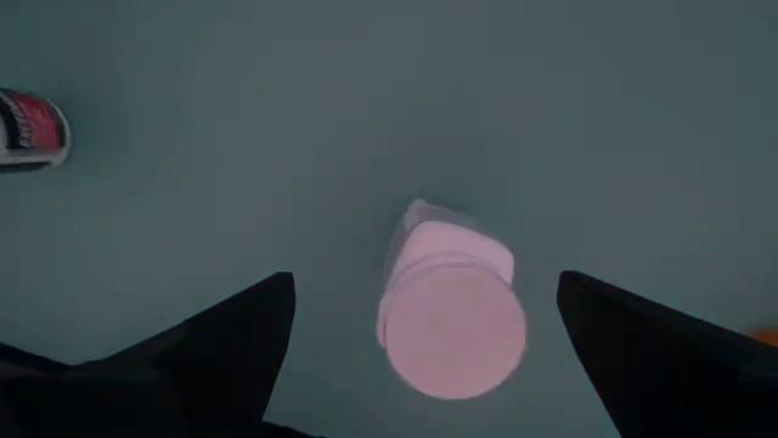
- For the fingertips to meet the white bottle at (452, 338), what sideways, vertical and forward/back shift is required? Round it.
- right 0 centimeters / down 0 centimeters / back 2 centimeters
